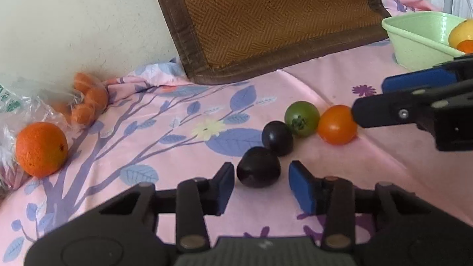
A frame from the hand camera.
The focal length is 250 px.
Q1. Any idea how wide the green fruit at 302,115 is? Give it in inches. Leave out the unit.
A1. 1

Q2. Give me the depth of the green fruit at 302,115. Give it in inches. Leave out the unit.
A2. 7

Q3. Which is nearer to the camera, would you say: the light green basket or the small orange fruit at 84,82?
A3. light green basket

